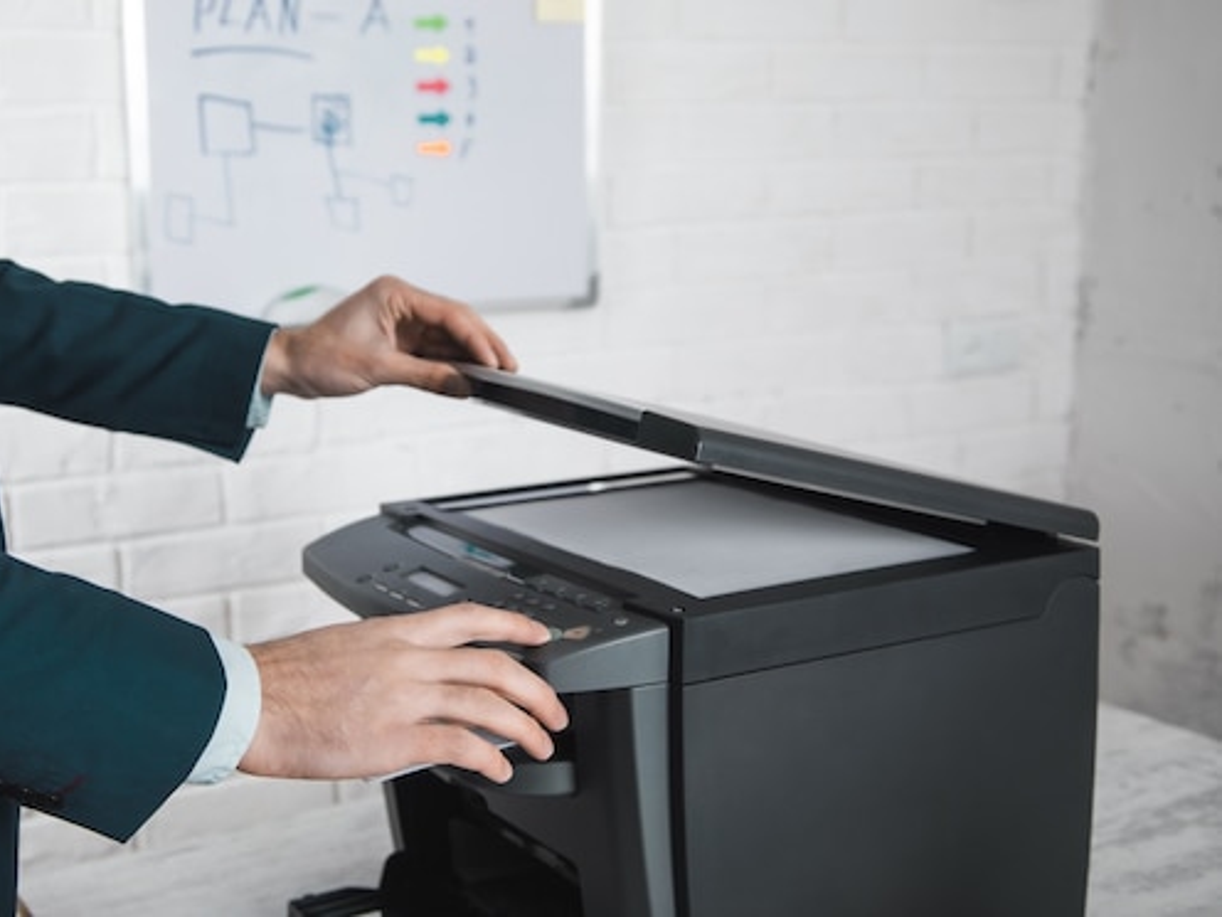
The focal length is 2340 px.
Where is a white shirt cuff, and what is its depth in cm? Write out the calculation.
Location: (232, 716)
Edges: (215, 782), (245, 647)
Size in pixels = √((245 - 215)² + (782 - 647)²) = 138 px
Actual size ≈ 7.0 cm
Distance from the camera = focal length × actual size / size in pixels = 2340 × 7.0 / 138 = 118.7 cm
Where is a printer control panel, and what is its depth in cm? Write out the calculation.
Location: (501, 585)
Edges: (319, 541), (666, 659)
Size in pixels = √((666 - 319)² + (659 - 541)²) = 367 px
Actual size ≈ 21.3 cm
Distance from the camera = focal length × actual size / size in pixels = 2340 × 21.3 / 367 = 135.8 cm
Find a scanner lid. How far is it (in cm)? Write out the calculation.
Location: (769, 454)
Edges: (459, 366), (1095, 533)
Size in pixels = √((1095 - 459)² + (533 - 366)²) = 658 px
Actual size ≈ 36.5 cm
Distance from the camera = focal length × actual size / size in pixels = 2340 × 36.5 / 658 = 129.8 cm
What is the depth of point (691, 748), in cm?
125.8
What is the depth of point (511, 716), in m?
1.221
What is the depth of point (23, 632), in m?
1.144
